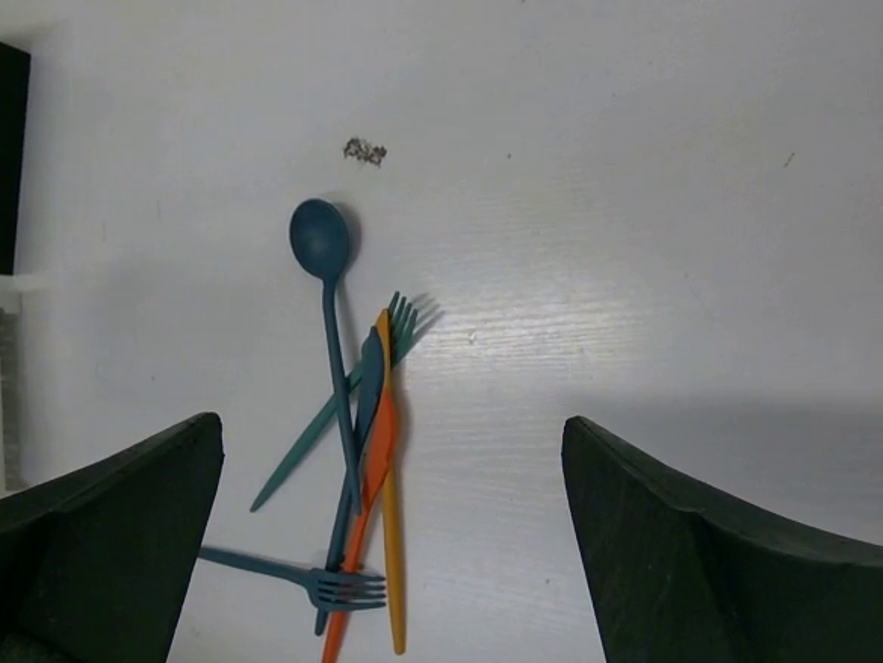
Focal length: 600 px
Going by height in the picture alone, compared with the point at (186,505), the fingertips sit higher.
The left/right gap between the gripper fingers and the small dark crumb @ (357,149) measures 2.7 cm left.
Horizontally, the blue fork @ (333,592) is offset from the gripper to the left.
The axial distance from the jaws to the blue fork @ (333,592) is 3.1 cm.
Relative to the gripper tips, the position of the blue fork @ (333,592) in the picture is lower.
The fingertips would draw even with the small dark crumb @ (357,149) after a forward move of 22.1 cm.
